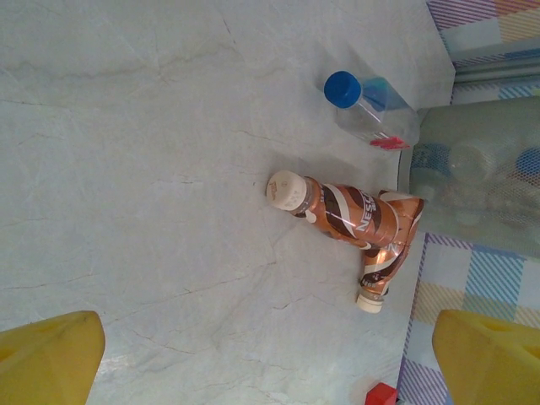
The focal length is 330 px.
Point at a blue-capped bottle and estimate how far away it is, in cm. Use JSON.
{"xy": [372, 113], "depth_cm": 32.4}
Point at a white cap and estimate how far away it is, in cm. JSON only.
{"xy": [285, 187], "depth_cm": 27.1}
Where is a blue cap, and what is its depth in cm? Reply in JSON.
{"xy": [342, 86], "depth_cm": 30.3}
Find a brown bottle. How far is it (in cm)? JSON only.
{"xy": [380, 225], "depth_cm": 33.3}
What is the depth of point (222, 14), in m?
0.232
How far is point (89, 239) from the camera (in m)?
0.184
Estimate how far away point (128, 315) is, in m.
0.207
